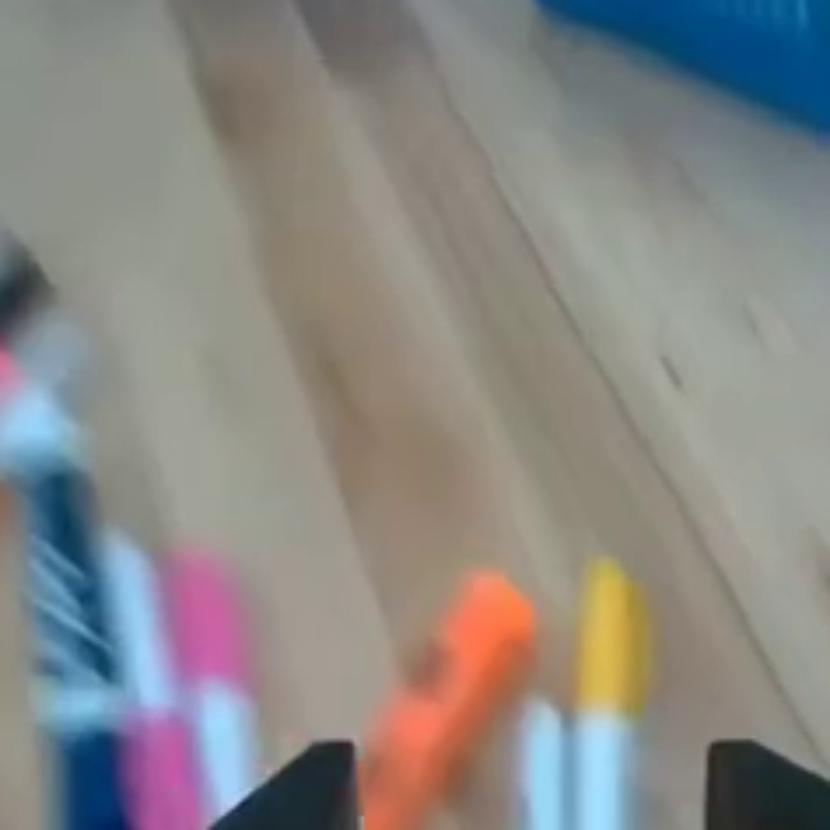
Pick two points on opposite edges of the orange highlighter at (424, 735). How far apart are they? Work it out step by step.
Actual span ≈ 2.0 cm
Edges: (387, 712), (464, 760)
Apparent span = √((464 − 387)² + (760 − 712)²) = 91 px
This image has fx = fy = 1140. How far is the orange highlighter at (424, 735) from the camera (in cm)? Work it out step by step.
Distance = focal length × actual span / apparent span = 1140 × 2.0 / 91 = 25.1 cm
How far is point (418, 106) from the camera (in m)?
0.37
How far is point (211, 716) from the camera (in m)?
0.25
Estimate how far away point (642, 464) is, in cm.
28.7
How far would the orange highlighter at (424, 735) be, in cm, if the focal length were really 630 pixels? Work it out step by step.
Distance = focal length × actual span / apparent span = 630 × 2.0 / 91 = 13.8 cm
